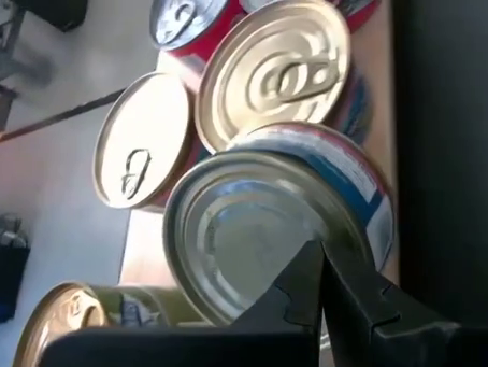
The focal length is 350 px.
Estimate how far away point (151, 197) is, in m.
0.188
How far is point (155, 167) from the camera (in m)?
0.185
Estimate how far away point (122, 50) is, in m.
2.216
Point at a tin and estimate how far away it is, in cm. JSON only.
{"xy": [79, 306], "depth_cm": 15.8}
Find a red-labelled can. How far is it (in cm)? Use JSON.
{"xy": [356, 17], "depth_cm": 19.0}
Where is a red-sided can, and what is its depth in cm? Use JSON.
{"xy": [190, 23], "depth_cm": 22.3}
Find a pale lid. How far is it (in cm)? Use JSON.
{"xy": [143, 144], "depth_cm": 19.4}
